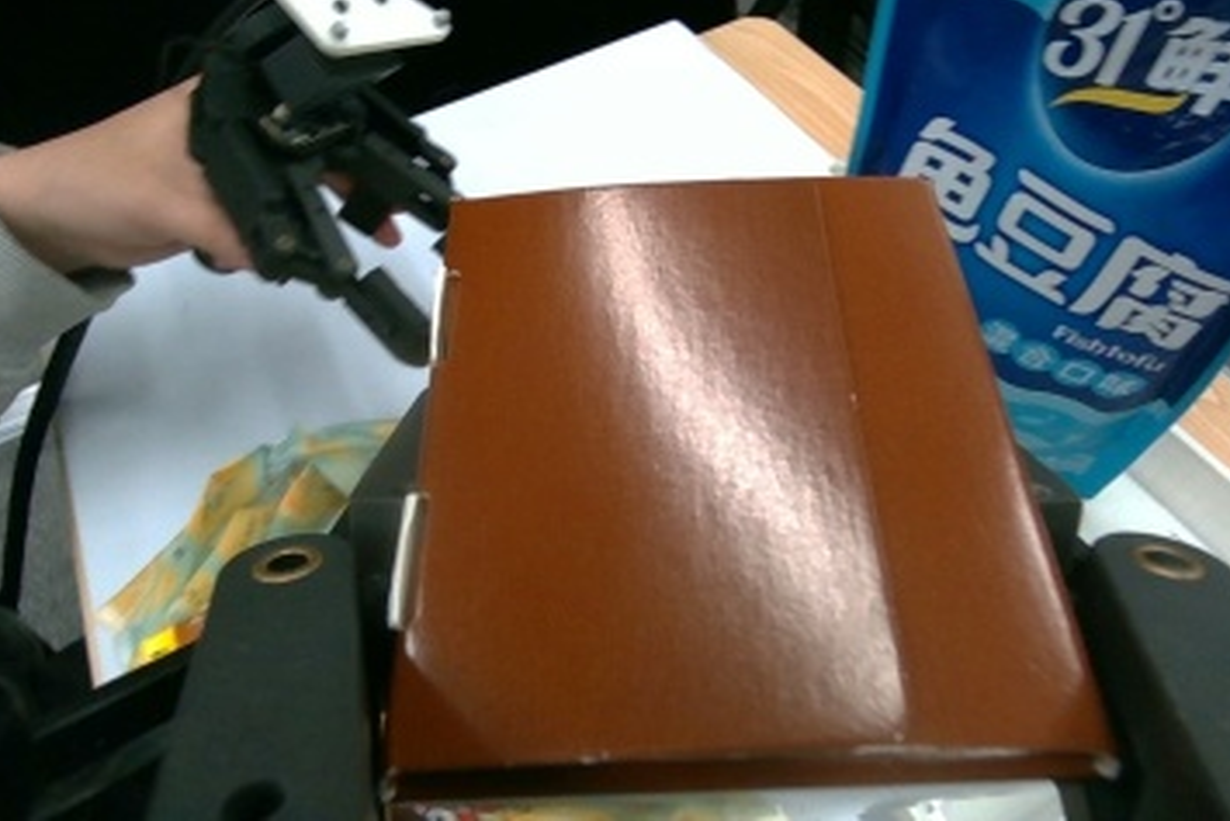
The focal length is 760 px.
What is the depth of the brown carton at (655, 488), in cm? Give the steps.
True span ≈ 6.0 cm
Edges: (425, 497), (1027, 475)
Apparent span = √((1027 - 425)² + (497 - 475)²) = 602 px
Depth = focal length × true span / apparent span = 760 × 6.0 / 602 = 7.6 cm
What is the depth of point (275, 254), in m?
0.27
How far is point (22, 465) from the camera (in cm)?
44.6
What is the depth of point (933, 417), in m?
0.08
